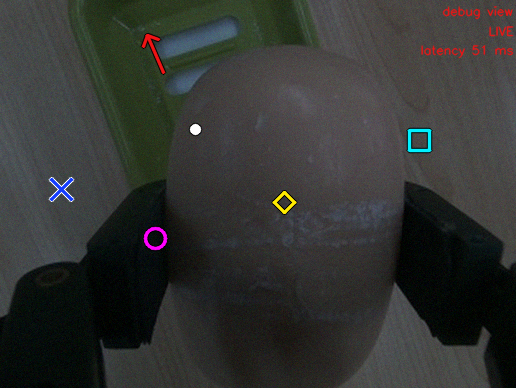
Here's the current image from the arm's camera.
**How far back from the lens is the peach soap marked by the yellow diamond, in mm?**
75

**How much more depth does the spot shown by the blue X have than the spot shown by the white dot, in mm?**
98

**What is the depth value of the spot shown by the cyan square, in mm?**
190

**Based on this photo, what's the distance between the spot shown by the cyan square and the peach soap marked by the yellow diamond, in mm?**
144

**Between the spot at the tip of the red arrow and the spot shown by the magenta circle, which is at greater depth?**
spot at the tip of the red arrow

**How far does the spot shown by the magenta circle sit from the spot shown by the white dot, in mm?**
26

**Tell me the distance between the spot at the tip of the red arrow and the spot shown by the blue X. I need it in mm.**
86

